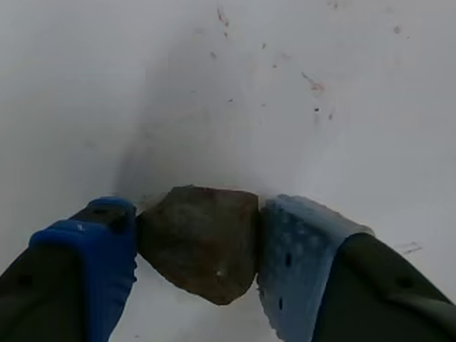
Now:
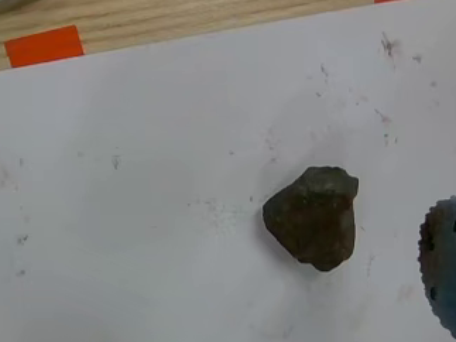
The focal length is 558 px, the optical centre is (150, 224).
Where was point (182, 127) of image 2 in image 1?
[13, 115]
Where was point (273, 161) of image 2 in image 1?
[149, 153]
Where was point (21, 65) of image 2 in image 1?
out of view
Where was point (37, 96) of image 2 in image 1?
out of view
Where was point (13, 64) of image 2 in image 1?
out of view
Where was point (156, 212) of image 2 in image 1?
out of view
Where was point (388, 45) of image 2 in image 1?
out of view
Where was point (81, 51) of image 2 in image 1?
out of view
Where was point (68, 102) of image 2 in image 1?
out of view
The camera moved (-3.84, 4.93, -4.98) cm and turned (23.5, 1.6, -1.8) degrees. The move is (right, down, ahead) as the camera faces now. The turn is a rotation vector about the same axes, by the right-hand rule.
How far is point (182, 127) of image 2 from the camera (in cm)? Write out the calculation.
Match in image 1: (13, 115)
Lens distortion: small
With the camera's turn undone = (13, 115) rotated by (-23.5, -1.6, 1.8) degrees = (-4, 343)
Shift in y = 343 - 127 = 216 px
Pixels from centre = 343 - 224 = 119 px
Depth = (focal length * move down - pixels from centre * move ahead) / shift = (558 * 4.93 - 119 * (-4.98)) / 216 = (2750.94 - (-592.62)) / 216 = 3343.56 / 216 = 15.5 cm
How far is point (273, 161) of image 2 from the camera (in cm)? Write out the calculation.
Match in image 1: (149, 153)
Lens distortion: small
With the camera's turn undone = (149, 153) rotated by (-23.5, -1.6, 1.8) degrees = (131, 386)
Shift in y = 386 - 161 = 225 px
Pixels from centre = 386 - 224 = 162 px
Depth = (focal length * move down - pixels from centre * move ahead) / shift = (558 * 4.93 - 162 * (-4.98)) / 225 = (2750.94 - (-806.76)) / 225 = 3557.7 / 225 = 15.8 cm
